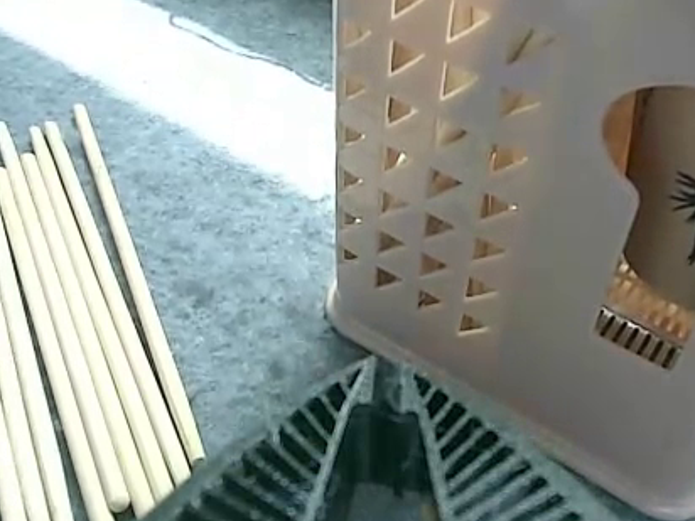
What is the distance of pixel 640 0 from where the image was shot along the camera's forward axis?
0.135m

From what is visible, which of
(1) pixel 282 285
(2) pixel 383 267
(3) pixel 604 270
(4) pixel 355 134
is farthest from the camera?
(1) pixel 282 285

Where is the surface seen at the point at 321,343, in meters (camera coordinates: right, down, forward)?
(-0.009, 0.028, 0.260)

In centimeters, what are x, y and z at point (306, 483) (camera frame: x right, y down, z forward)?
(-0.5, 2.8, 10.0)

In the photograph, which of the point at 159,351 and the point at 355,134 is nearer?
the point at 355,134

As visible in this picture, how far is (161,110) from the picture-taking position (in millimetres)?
358

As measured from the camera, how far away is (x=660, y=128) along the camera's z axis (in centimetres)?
15.5

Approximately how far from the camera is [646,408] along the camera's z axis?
0.197 m

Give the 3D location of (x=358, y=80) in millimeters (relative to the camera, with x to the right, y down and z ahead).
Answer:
(3, -47, 196)

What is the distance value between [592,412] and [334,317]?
0.307ft

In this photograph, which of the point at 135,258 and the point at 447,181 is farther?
the point at 135,258

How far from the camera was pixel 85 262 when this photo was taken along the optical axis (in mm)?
281

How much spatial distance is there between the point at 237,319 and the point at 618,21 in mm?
168

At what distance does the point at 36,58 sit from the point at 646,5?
1.072 ft

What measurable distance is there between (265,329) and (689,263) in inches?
5.68

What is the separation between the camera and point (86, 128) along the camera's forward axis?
0.340 meters

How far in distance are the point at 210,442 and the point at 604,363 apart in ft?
0.382

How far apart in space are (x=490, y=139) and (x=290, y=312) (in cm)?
11.7

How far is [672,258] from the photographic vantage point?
17.3 cm

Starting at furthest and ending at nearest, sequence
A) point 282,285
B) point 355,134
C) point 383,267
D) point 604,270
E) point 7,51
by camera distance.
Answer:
point 7,51, point 282,285, point 383,267, point 355,134, point 604,270

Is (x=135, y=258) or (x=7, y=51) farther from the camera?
(x=7, y=51)

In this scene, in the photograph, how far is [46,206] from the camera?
30.1 cm

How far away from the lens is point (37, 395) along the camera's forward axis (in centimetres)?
23.9
